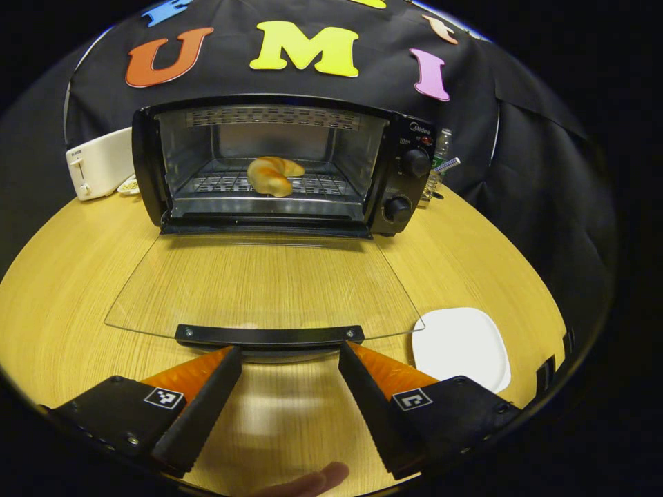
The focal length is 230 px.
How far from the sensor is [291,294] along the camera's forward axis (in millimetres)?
195

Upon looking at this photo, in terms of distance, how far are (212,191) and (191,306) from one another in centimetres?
16.8

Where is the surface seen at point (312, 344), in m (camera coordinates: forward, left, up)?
(0.137, 0.011, -0.074)

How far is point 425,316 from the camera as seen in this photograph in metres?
0.194

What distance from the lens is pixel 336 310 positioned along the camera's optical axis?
0.625 feet

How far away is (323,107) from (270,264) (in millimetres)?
187

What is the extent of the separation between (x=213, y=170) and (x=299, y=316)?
310 millimetres

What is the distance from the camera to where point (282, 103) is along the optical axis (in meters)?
0.156

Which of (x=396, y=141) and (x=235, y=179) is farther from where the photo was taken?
(x=235, y=179)

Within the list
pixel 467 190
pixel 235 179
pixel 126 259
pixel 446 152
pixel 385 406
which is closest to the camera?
pixel 385 406

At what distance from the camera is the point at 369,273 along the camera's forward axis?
23.8cm

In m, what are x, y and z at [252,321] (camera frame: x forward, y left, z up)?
(0.164, 0.064, -0.069)

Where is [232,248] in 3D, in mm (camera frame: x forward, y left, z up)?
(229, 110, 0)

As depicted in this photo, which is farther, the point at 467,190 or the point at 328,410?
the point at 467,190

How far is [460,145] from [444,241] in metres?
0.642

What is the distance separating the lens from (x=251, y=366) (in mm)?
133

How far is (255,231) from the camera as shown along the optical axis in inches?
10.16

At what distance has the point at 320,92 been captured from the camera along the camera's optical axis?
484mm

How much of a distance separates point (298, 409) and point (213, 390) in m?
0.072

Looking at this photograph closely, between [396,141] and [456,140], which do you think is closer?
[396,141]

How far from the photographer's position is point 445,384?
72 millimetres

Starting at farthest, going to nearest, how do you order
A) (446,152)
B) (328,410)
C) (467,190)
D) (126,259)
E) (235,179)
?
(467,190), (446,152), (235,179), (126,259), (328,410)

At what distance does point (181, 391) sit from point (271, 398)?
7.6 cm
